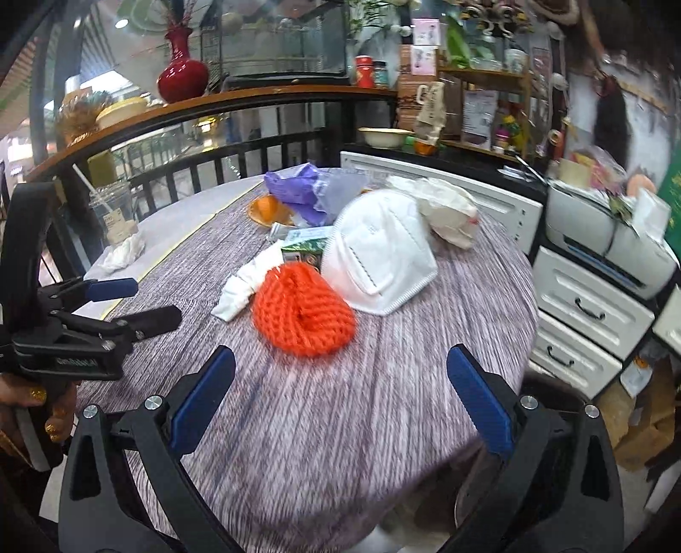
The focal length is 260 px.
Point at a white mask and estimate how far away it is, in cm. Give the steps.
Position in the image: (377, 262)
Edge pixels: (344, 208), (414, 294)
Size in the image = √((414 − 344)² + (294 − 208)²) = 111 px
Physical size ≈ 10.3 cm
Depth = focal length × physical size / size in the image = 260 × 10.3 / 111 = 24.1 cm
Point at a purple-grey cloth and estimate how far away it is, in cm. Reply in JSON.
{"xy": [310, 448], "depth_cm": 13.7}
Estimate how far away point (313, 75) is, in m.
0.84
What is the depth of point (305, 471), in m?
0.12
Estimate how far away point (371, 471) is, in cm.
12.2
